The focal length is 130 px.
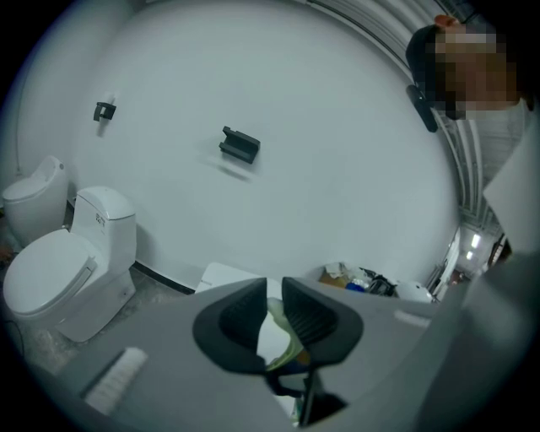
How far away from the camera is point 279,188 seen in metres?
0.640

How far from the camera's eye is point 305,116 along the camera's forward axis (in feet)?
1.795

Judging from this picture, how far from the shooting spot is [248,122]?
0.535 metres

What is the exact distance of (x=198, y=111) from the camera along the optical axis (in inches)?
19.19

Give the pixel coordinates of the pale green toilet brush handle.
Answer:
[292,339]

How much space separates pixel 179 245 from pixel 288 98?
40.72 inches

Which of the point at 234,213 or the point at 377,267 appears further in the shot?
the point at 377,267

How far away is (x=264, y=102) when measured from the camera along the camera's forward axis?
0.511 m

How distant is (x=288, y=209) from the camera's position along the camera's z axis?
26.54 inches

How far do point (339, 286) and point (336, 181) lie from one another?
618 mm

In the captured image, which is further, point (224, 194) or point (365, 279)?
point (365, 279)

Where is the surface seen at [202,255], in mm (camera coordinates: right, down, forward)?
(-424, 240, 702)

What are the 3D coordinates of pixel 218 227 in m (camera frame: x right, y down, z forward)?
(-0.293, 0.063, 0.664)

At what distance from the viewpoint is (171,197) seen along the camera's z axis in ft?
1.945

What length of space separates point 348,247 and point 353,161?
21.98 inches

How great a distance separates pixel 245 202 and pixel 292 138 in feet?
1.322

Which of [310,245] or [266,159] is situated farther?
[310,245]

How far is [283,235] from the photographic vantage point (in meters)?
0.714
